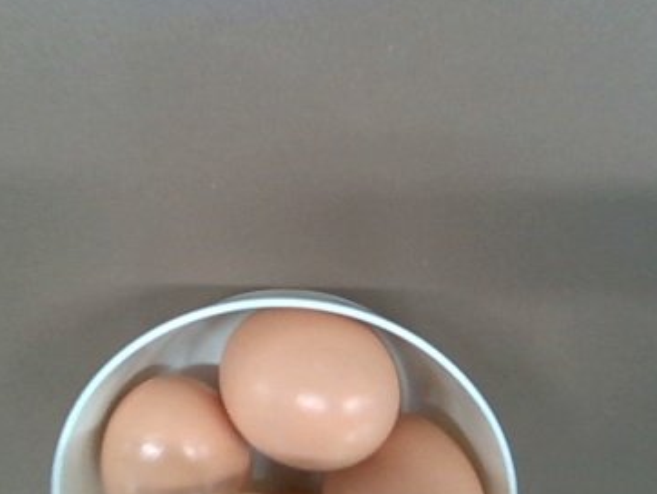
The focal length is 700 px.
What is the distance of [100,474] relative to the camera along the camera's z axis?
179mm

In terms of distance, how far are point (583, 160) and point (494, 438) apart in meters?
0.08

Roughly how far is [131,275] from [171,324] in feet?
0.14

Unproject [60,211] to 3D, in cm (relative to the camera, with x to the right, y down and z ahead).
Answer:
(-7.7, -1.0, 19.9)

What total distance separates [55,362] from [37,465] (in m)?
0.04

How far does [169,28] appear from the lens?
0.617 ft

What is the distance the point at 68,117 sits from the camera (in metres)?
0.19

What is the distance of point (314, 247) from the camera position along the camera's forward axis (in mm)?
203

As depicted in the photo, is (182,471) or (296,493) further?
(296,493)

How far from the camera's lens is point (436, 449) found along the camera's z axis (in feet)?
0.57

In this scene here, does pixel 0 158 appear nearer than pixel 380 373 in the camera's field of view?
No

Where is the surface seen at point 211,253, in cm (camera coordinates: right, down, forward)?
(-3.4, 0.2, 20.2)

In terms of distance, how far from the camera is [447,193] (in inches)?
7.88

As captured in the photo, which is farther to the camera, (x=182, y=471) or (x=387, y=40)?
(x=387, y=40)

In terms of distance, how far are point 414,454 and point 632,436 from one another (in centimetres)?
8.8

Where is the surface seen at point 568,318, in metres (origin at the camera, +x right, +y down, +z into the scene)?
(0.071, 0.021, 0.210)

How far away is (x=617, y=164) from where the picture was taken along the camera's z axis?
199 millimetres

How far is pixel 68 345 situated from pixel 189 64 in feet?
0.30

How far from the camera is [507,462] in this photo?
0.17m

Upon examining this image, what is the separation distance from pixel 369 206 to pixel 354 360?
5.5cm

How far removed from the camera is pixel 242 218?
200mm
